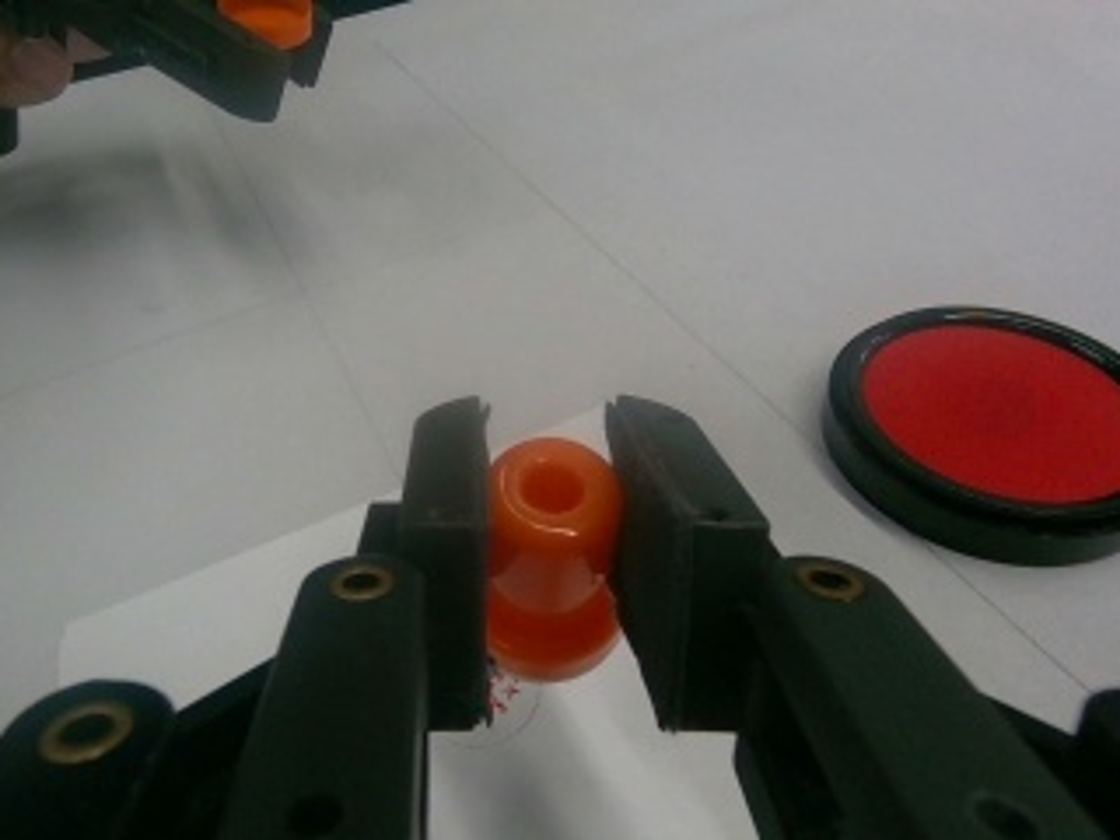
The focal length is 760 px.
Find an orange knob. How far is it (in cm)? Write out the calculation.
Pixel: (551, 481)
Edges: (551, 681), (557, 439)
Size in the image = √((557 - 551)² + (681 - 439)²) = 242 px
True size ≈ 3.0 cm
Depth = focal length × true size / size in the image = 760 × 3.0 / 242 = 9.4 cm
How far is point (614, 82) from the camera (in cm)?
33.4
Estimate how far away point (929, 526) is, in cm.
15.7
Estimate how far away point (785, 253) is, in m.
0.24
